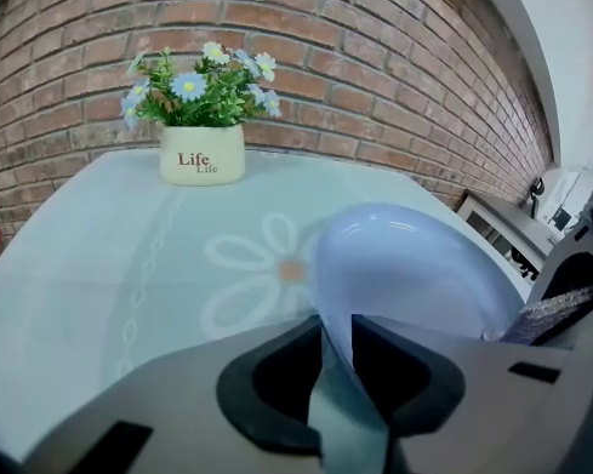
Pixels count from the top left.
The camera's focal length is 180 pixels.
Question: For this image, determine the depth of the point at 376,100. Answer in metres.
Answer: approx. 0.348 metres

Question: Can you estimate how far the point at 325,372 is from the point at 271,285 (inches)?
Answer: approx. 2.9 inches

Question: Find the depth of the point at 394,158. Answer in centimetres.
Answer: approx. 46.9 centimetres

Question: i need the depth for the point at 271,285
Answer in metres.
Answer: approx. 0.144 metres

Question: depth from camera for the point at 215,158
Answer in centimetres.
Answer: approx. 21.9 centimetres

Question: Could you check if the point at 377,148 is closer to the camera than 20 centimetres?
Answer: no

